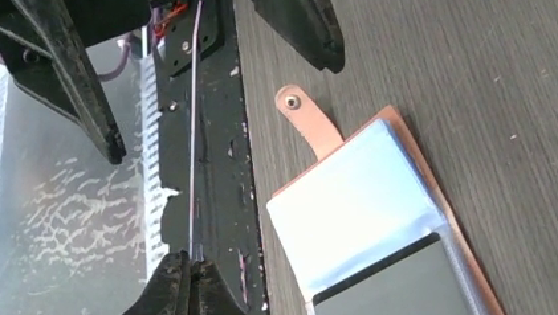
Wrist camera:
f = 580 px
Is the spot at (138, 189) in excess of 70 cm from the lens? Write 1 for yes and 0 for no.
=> 0
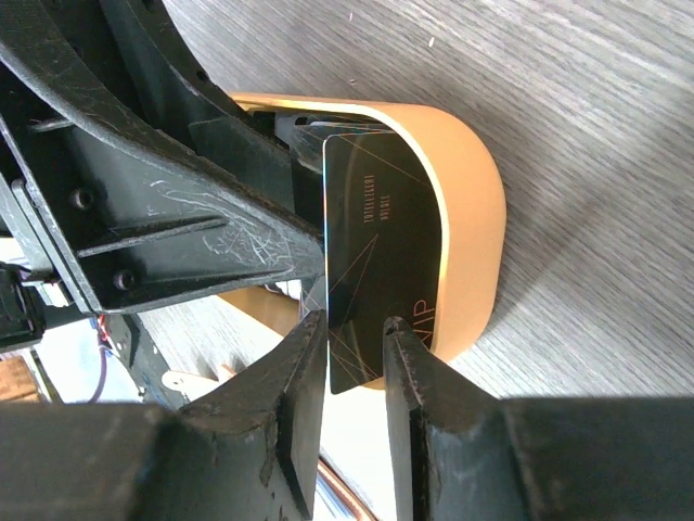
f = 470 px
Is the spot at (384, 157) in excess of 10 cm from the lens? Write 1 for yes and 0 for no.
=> 1
